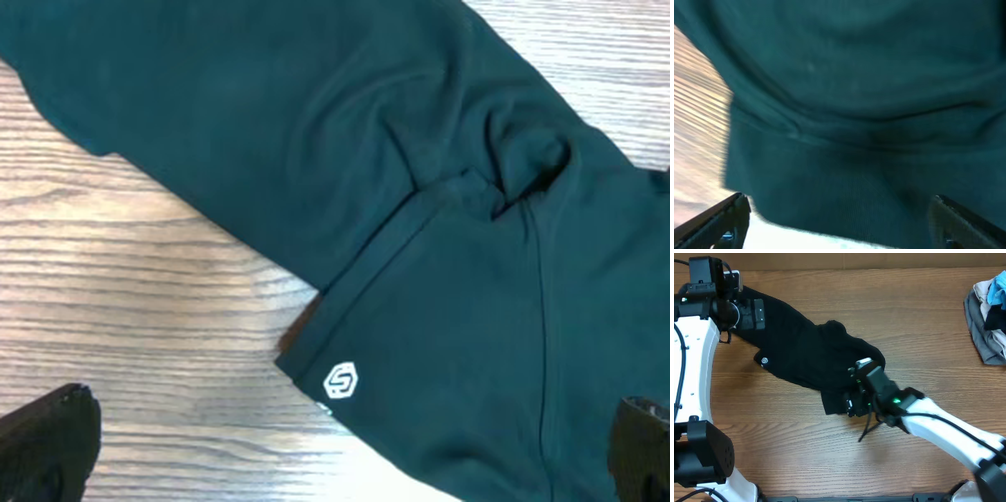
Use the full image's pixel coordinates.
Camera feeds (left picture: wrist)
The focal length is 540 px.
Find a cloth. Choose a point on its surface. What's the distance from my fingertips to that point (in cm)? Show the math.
Where the fingertips would meet: pixel (352, 416), depth ≈ 9.5 cm
Cloth: pixel (323, 109), depth ≈ 29.8 cm
Ahead = object depth − fingertip depth = 29.8 − 9.5 = 20.3 cm
Right of the fingertips ≈ -1.8 cm
Down from the fingertips ≈ -9.8 cm
Distance = √(ahead² + right² + down²) = √(20.3² + (-1.8)² + (-9.8)²) = 22.6 cm
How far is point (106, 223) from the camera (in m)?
0.286
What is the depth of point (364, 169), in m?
0.297
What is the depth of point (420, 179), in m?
0.299
